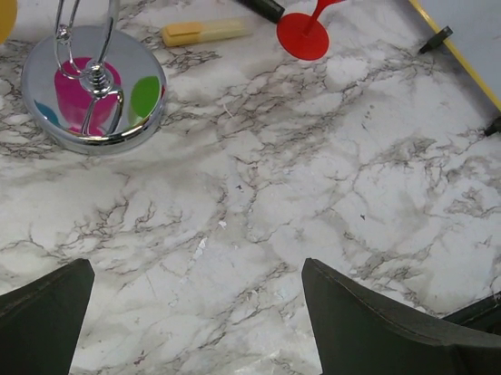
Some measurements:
Query: Pushing the marble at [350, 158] from its right side in the image, would it travel toward the edge or the middle of the photo?
Result: The middle.
Query: If the gripper visits the marble and then comes home, is the homeward part of the trip rightward as seen from the wrist camera?
Result: No.
